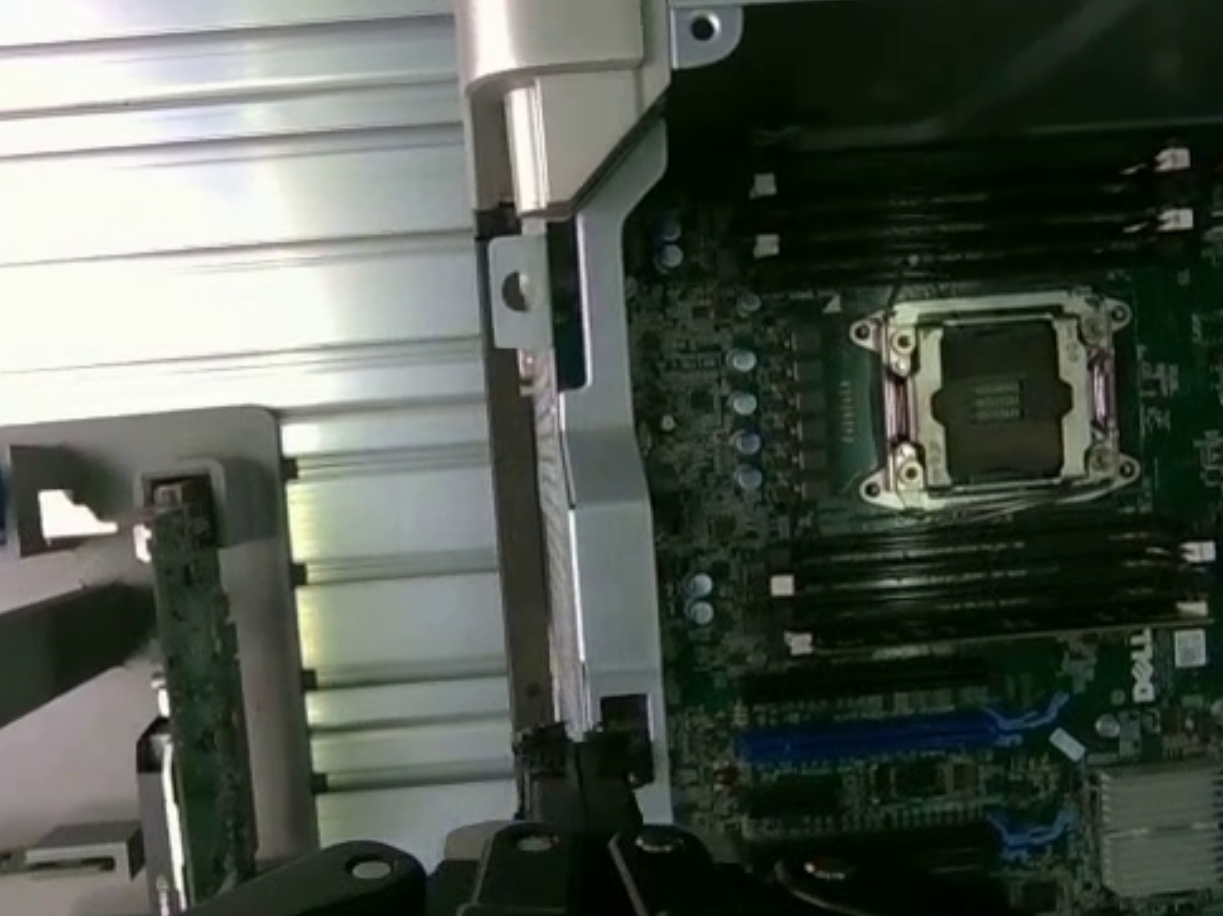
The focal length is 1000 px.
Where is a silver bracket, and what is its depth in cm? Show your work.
Location: (518, 261)
Edges: (515, 236), (523, 349)
Apparent size = sqrt((523 - 515)^2 + (349 - 236)^2) = 113 px
True size: about 2.5 cm
Depth = focal length * true size / apparent size = 1000 * 2.5 / 113 = 22.1 cm
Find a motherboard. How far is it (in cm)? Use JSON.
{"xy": [984, 405], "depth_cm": 35.0}
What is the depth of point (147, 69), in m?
0.36
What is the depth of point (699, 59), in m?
0.20
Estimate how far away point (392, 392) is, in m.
0.37
